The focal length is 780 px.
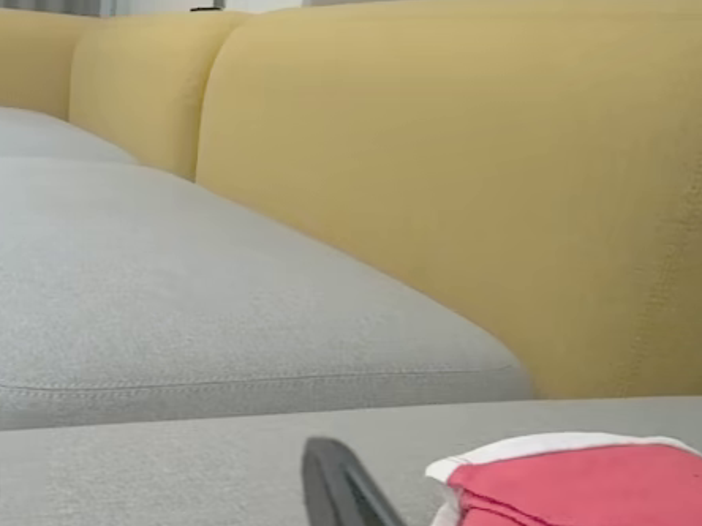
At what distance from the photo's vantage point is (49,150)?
5.295 feet

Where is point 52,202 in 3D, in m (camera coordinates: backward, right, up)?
(-1.008, -0.392, 0.087)

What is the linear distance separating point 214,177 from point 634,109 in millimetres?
952

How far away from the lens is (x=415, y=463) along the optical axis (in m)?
0.415

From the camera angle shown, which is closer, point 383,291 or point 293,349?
point 293,349

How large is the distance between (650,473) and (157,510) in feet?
0.672

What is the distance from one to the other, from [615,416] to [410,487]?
0.735 ft

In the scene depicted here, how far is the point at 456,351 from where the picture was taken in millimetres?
767

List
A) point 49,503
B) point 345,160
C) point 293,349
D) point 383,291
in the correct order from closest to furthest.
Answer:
1. point 49,503
2. point 293,349
3. point 383,291
4. point 345,160

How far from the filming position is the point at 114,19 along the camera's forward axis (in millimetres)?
2377

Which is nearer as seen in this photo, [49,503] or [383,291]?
[49,503]

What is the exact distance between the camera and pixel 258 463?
0.384 metres

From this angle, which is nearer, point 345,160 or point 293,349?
point 293,349

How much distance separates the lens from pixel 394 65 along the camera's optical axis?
1108 millimetres

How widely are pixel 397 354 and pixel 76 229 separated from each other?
0.409 metres

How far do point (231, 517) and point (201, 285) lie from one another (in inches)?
17.16

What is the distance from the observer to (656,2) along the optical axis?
0.864m

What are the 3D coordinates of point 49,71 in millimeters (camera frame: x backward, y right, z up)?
(-2610, -1007, 660)

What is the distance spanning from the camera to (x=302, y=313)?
724mm

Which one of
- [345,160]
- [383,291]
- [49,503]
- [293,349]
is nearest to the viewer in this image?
[49,503]

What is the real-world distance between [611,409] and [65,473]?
385 mm

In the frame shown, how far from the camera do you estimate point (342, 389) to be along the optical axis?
0.665 m

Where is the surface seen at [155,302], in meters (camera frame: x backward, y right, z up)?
(-0.673, -0.169, -0.032)
